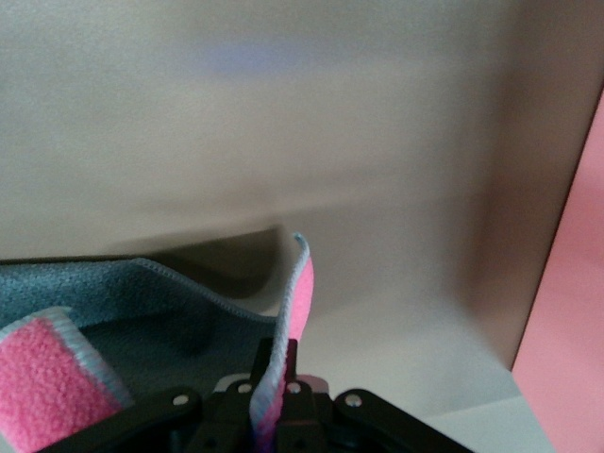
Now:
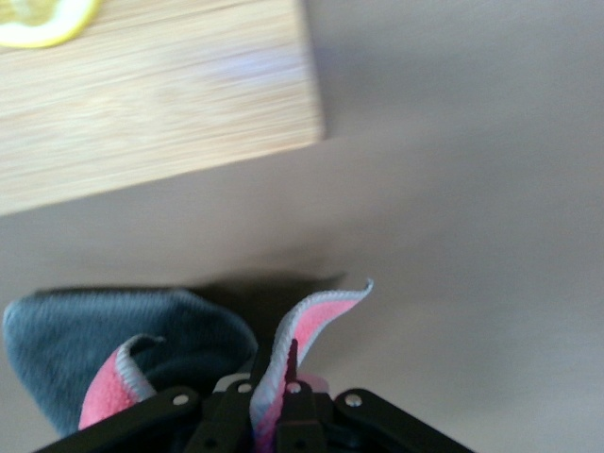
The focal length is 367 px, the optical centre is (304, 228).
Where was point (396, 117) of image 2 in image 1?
[38, 76]
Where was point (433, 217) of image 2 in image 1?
[128, 190]
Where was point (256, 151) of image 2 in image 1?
out of view
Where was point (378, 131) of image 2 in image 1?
[21, 92]
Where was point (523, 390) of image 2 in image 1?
hidden
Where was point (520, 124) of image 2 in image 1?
[199, 92]
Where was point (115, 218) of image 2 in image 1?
out of view
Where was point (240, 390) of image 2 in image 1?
on the gripper
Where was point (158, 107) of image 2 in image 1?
out of view
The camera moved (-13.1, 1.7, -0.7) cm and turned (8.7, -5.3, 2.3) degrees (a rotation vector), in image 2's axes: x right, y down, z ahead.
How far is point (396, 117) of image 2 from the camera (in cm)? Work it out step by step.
Match in image 1: (38, 76)
Lens distortion: small
Without the rotation = (38, 76) rotated by (-8.7, 5.3, -2.3) degrees = (93, 153)
Parallax in x = 93 − 396 = -303 px
Pixels from centre = 93 − 304 = -211 px
Depth = (focal length × move right − pixels from centre × move ahead) ÷ parallax = (367 × (-13.1) − (-211) × (-0.7)) ÷ (-303) = (-4807.7 − 147.7) ÷ (-303) = -4955.4 ÷ (-303) = 16.4 cm
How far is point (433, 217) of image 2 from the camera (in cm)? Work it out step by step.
Match in image 1: (128, 190)
Lens distortion: small
Without the rotation = (128, 190) rotated by (-8.7, 5.3, -2.3) degrees = (168, 252)
Parallax in x = 168 − 433 = -265 px
Pixels from centre = 168 − 304 = -136 px
Depth = (focal length × move right − pixels from centre × move ahead) ÷ parallax = (367 × (-13.1) − (-136) × (-0.7)) ÷ (-265) = (-4807.7 − 95.2) ÷ (-265) = -4902.9 ÷ (-265) = 18.5 cm
